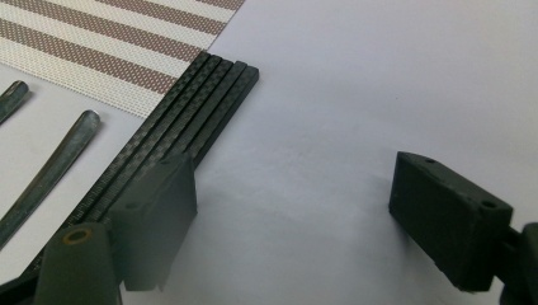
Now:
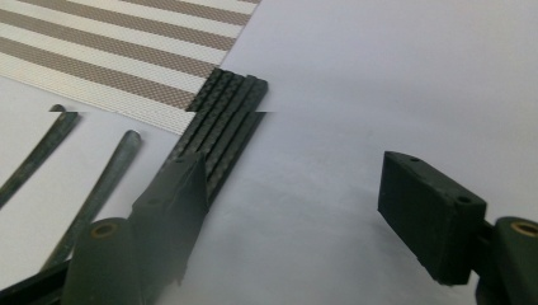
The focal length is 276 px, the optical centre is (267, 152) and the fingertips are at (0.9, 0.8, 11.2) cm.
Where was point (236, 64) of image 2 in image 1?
[225, 50]
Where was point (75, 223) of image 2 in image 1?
[11, 212]
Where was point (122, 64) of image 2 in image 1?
[95, 41]
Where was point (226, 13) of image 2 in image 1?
out of view
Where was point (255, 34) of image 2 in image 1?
[247, 23]
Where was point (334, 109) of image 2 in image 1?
[326, 103]
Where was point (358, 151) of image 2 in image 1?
[346, 146]
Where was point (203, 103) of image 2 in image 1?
[186, 88]
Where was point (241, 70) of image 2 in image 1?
[230, 56]
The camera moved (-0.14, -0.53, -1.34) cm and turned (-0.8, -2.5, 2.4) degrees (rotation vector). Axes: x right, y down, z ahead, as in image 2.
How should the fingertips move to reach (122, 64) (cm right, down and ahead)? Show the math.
Same point in image 1: (95, 41)
Lens distortion: small
Without the rotation = (95, 41) rotated by (0.8, 2.5, -2.4) degrees = (106, 46)
Shift in y = 46 − 64 = -18 px
Pixels from centre = 46 − 152 = -106 px
Depth = (focal length × move down − pixels from centre × move ahead) / shift = (276 × (-0.53) − (-106) × (-1.34)) / (-18) = (-146.28 − 142.04) / (-18) = -288.32 / (-18) = 16.0 cm
Right of the camera = (x − centre x) × depth / focal length = (122 − 267) × 16.0 / 276 = -8.4 cm
Down from the camera = (y − centre y) × depth / focal length = (64 − 152) × 16.0 / 276 = -5.1 cm
From the fingertips = (right, down, depth) − fingertips = (-8.4, -5.1, 16.0) − (0.9, 0.8, 11.2) = (-9.3, -5.9, 4.8) cm
Is that point where the fingertips would close? no
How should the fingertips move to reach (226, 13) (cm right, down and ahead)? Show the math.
Same point in image 1: out of view, so can't triangulate
Estimated depth ≈ 17.8 cm
Right of the camera = (x − centre x) × depth / focal length = (226 − 267) × 17.8 / 276 = -2.6 cm
Down from the camera = (y − centre y) × depth / focal length = (13 − 152) × 17.8 / 276 = -9.0 cm
From the fingertips = (right, down, depth) − fingertips = (-2.6, -9.0, 17.8) − (0.9, 0.8, 11.2) = (-3.5, -9.8, 6.6) cm
Is that point where the fingertips would close? no
